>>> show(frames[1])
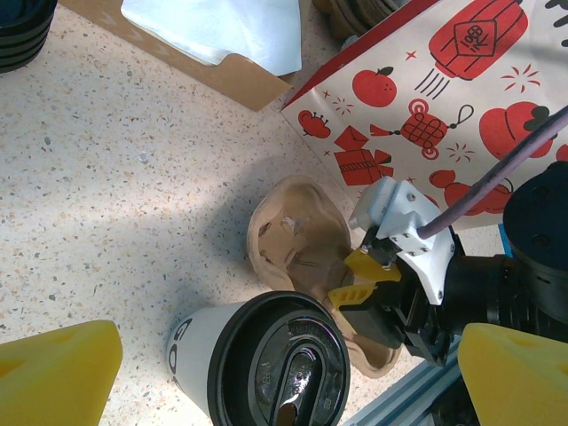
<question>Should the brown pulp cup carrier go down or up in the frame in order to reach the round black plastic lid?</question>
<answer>down</answer>
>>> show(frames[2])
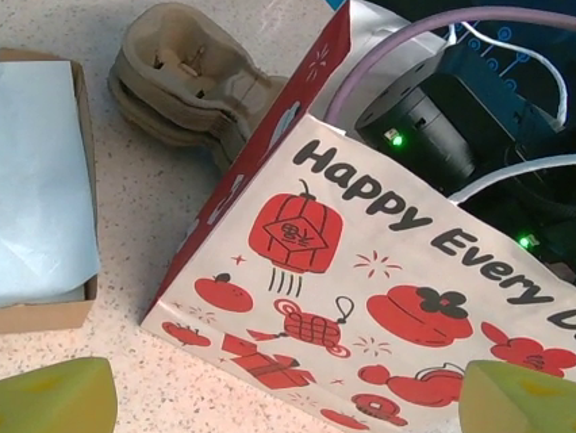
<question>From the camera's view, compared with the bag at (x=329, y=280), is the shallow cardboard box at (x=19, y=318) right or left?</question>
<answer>left</answer>
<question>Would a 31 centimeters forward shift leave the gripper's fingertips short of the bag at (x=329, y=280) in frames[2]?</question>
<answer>no</answer>
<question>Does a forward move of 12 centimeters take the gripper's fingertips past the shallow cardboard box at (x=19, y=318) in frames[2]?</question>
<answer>no</answer>
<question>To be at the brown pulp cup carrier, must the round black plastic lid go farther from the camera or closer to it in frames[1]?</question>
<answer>farther</answer>
